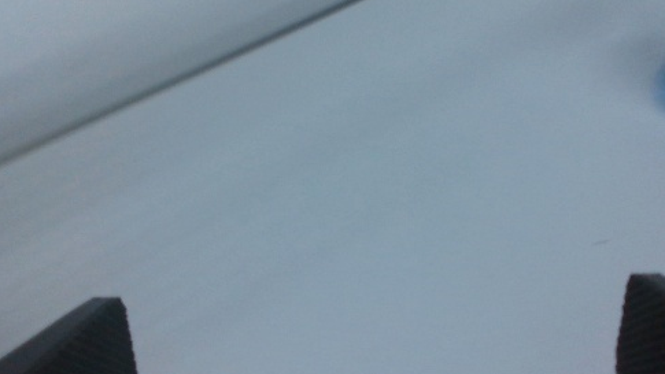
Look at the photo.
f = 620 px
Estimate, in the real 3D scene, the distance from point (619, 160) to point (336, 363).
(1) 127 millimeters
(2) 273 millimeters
2
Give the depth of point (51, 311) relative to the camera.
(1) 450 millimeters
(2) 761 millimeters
1
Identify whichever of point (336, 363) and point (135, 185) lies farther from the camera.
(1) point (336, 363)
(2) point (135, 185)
2
